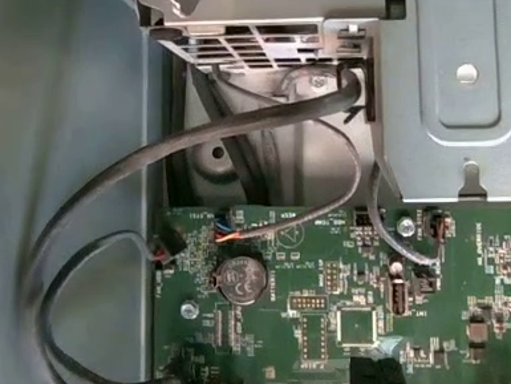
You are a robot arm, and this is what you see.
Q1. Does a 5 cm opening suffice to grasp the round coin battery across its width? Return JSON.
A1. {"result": true}

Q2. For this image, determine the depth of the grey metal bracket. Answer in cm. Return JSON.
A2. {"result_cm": 15.0}

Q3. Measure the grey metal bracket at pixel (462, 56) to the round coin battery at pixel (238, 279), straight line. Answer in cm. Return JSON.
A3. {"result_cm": 13.5}

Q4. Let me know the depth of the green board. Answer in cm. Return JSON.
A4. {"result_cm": 22.2}

